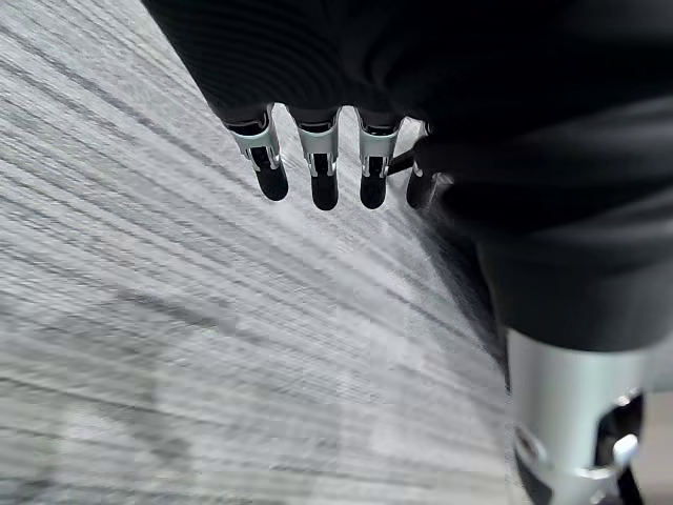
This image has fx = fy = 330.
Input: 5 inches — is the spot at pixel <652, 329> closer than that to the camera? Yes or no?
Output: Yes.
Input: Measure how far the spot at pixel <585, 297> and the spot at pixel <652, 329> are from each other. (Unit: inches)
Output: 0.7 inches.
Input: I need to know: is the spot at pixel <340, 101> over 5 inches from the camera? Yes or no?
Output: No.
Input: Tell me the distance from the viewpoint to the spot at pixel <558, 229>. (Unit: inches)
Output: 2.2 inches.
